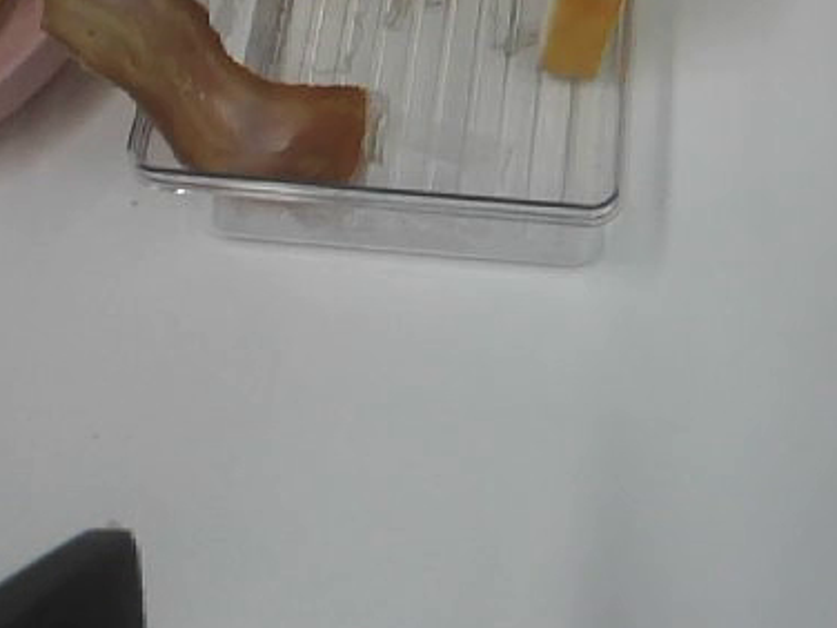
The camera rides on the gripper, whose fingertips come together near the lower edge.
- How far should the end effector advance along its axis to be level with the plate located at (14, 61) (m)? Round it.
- 0.23 m.
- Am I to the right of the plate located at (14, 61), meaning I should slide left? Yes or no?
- Yes.
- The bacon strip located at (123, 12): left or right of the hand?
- Left.
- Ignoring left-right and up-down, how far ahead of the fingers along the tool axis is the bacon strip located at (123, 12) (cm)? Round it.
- 20 cm.
